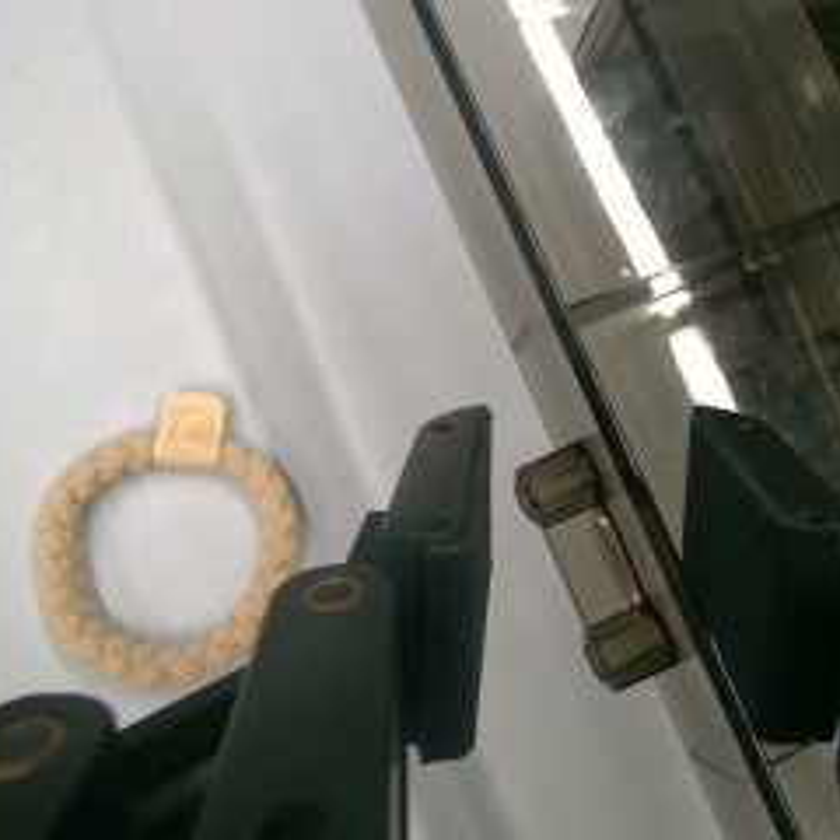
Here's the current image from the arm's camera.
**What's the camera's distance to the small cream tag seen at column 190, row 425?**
171 mm

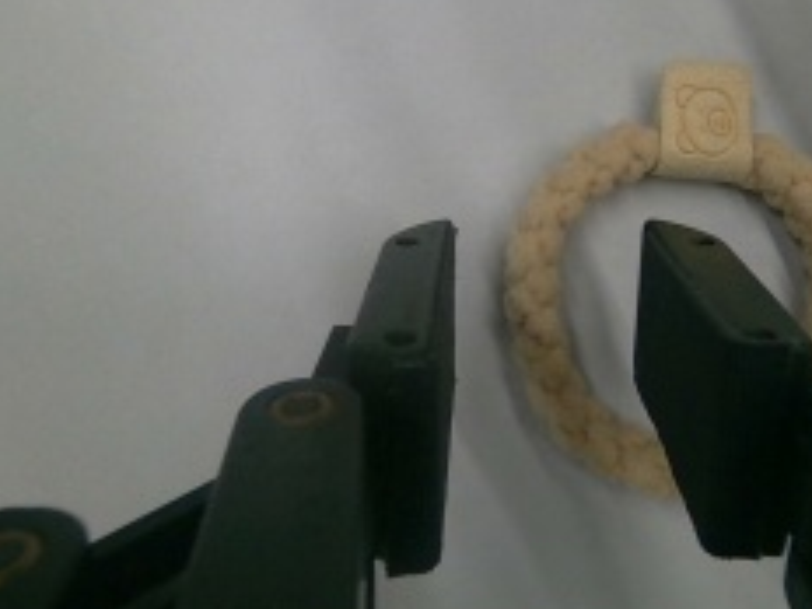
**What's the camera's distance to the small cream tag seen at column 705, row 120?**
114 mm

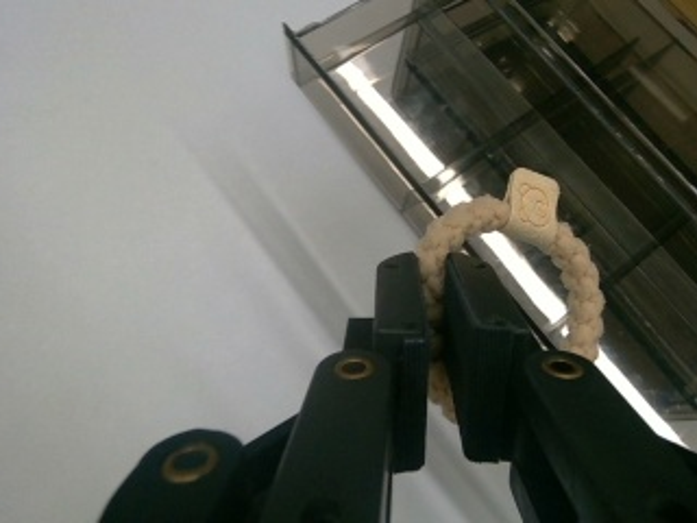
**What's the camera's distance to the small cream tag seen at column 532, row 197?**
97 mm

